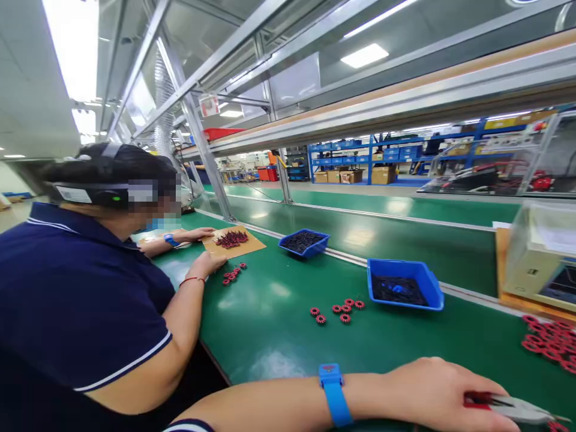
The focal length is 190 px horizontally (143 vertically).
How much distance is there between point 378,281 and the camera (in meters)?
0.435

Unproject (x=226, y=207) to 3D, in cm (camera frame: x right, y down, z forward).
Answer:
(-31.8, -6.1, 99.8)

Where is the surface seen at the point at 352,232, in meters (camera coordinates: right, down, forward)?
(0.521, 0.175, 1.480)

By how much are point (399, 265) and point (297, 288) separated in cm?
24.3

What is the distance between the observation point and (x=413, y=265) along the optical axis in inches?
15.87

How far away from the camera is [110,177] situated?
0.311m

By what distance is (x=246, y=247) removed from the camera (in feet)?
2.290

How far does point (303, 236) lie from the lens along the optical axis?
62.2 cm

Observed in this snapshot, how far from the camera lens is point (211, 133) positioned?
0.831 meters

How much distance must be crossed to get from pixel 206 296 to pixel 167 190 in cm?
34.4

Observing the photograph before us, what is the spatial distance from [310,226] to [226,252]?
850 millimetres

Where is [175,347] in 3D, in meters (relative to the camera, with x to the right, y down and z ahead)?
(-0.171, 0.266, 0.286)

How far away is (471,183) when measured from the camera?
1.621 meters

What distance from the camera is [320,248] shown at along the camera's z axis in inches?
24.09

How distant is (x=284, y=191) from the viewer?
1.270 metres
